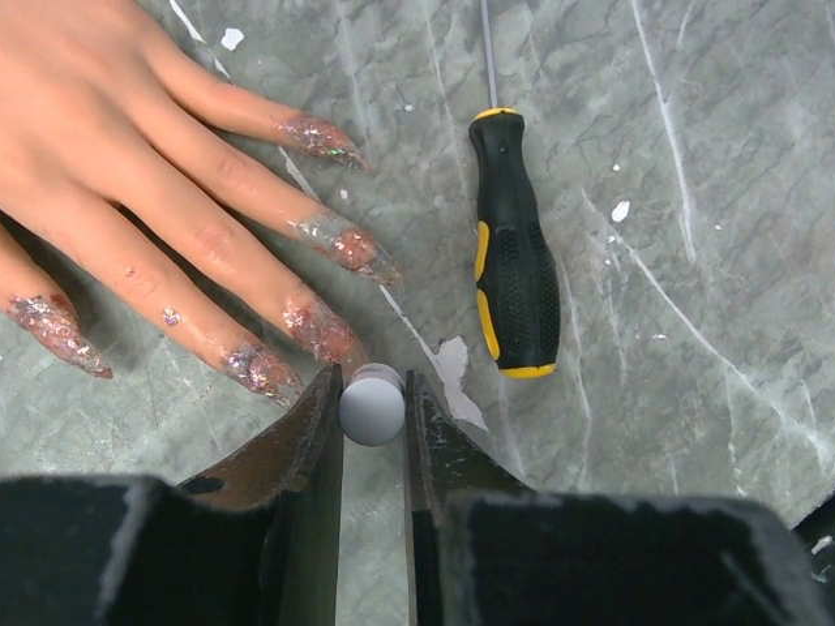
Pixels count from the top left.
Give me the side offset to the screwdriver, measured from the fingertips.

Right: 3.9 centimeters

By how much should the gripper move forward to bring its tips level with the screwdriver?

3.9 centimeters

